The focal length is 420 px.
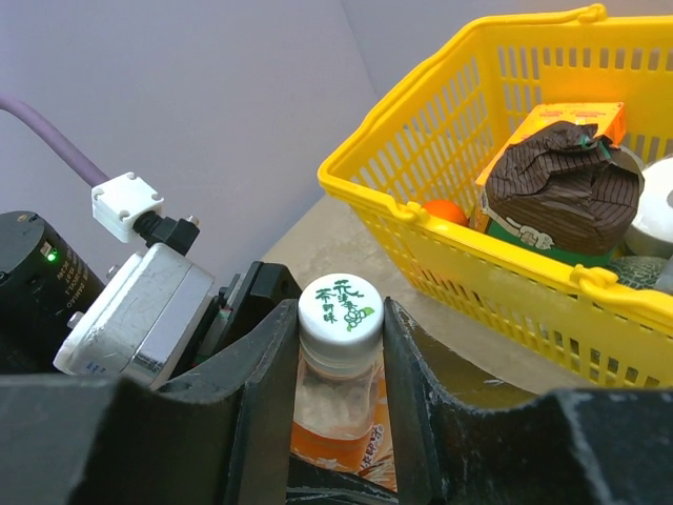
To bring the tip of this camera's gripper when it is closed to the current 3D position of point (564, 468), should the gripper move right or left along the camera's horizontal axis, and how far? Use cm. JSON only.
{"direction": "right", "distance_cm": 1.9}

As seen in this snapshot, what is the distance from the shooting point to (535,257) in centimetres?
28.7

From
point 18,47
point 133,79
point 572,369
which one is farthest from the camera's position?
point 133,79

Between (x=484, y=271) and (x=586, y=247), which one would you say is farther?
(x=484, y=271)

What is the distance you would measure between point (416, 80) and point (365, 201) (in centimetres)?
20.1

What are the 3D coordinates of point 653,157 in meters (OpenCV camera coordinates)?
(0.360, -0.119, 0.477)

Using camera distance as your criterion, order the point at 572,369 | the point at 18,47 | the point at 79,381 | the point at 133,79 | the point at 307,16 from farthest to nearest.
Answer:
the point at 307,16, the point at 133,79, the point at 18,47, the point at 572,369, the point at 79,381

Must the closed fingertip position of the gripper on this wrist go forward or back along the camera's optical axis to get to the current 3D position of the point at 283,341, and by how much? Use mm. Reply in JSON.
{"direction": "back", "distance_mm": 44}

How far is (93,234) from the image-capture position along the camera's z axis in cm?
62.0

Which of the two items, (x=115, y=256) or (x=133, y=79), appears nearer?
(x=133, y=79)

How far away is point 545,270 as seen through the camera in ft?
0.91

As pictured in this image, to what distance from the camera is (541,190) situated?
311 millimetres

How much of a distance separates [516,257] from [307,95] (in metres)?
0.59

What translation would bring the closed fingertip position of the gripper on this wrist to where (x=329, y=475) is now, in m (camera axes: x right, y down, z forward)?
(-0.006, 0.082, 0.041)

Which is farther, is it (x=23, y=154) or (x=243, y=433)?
(x=23, y=154)

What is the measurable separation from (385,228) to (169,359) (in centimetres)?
35.0

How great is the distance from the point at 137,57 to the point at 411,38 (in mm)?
426

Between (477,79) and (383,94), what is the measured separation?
32.7cm

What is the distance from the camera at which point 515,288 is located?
1.169 ft

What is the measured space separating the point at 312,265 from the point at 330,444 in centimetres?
56.6

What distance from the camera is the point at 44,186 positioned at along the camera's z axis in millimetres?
561

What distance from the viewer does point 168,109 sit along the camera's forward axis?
0.62 meters

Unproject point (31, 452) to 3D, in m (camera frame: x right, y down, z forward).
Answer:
(-0.024, 0.015, 0.031)

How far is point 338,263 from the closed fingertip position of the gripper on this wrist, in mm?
551

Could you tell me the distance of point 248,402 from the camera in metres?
0.07

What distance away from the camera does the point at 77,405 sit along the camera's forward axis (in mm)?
33

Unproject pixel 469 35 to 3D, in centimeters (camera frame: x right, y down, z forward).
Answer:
(15.6, -28.1, 51.4)
